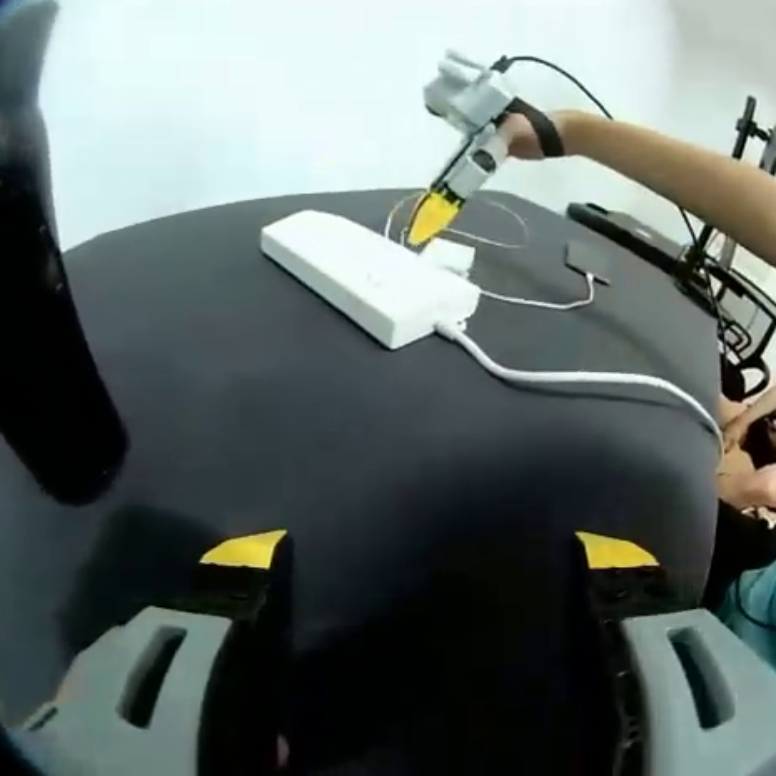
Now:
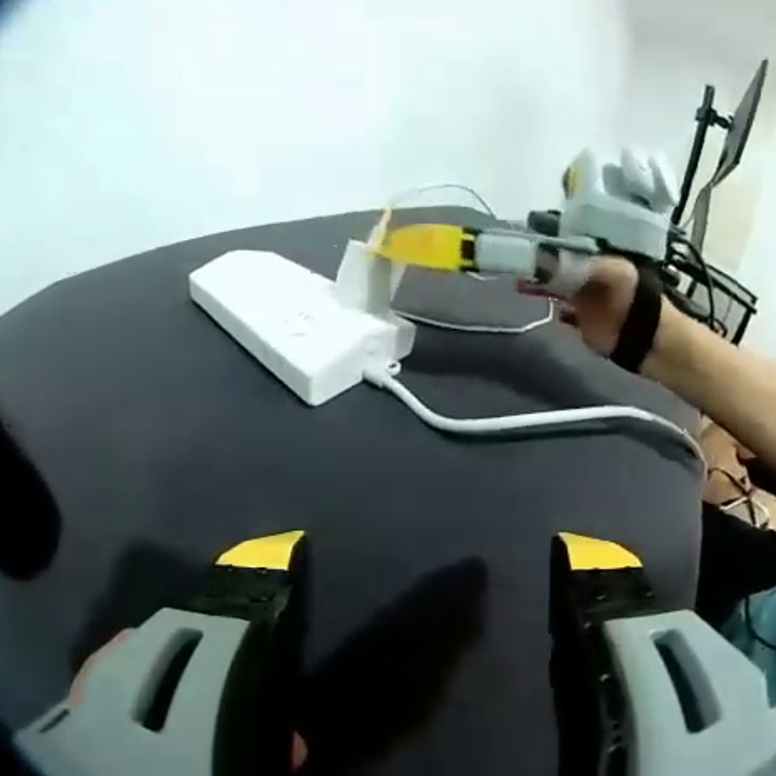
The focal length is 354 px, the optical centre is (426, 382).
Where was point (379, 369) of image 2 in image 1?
[449, 324]
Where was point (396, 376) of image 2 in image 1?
[464, 331]
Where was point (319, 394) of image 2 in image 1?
[398, 339]
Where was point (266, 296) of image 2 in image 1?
[343, 251]
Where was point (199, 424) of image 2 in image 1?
[279, 357]
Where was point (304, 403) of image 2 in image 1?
[383, 346]
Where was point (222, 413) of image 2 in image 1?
[302, 348]
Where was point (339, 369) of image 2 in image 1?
[414, 319]
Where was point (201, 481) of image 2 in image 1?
[283, 405]
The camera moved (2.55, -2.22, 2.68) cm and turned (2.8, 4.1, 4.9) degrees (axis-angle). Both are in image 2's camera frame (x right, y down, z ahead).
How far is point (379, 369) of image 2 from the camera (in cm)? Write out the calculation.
In image 1: (449, 324)
Lens distortion: small
With the camera's turn undone = (449, 324) rotated by (-2.8, -4.1, -4.9) degrees = (419, 341)
Disparity in x = 419 - 379 = 40 px
Pixels from centre = 419 - 426 = -7 px
Depth = (focal length × move right - pixels from centre × move ahead) / disparity = (354 × 2.55 - (-7) × 2.68) / 40 = (902.7 - (-18.76)) / 40 = 921.46 / 40 = 23.0 cm
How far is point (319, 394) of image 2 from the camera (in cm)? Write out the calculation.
In image 1: (398, 339)
Lens distortion: small
With the camera's turn undone = (398, 339) rotated by (-2.8, -4.1, -4.9) degrees = (370, 360)
Disparity in x = 370 - 319 = 51 px
Pixels from centre = 370 - 426 = -56 px
Depth = (focal length × move right - pixels from centre × move ahead) / disparity = (354 × 2.55 - (-56) × 2.68) / 51 = (902.7 - (-150.08)) / 51 = 1052.78 / 51 = 20.6 cm
